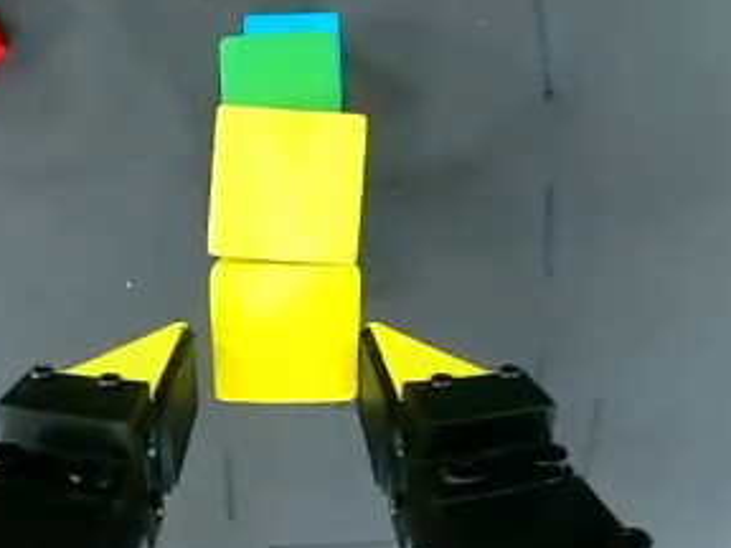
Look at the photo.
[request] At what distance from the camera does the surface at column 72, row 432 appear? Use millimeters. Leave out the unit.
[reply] 70
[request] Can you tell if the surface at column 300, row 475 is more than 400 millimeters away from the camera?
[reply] nope
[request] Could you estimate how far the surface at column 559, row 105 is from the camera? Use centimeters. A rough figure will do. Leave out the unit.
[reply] 20
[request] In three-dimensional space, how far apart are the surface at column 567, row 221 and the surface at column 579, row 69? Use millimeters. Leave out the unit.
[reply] 62
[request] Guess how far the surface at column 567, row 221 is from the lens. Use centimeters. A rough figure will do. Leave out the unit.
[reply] 21
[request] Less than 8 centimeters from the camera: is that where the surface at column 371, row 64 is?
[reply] nope
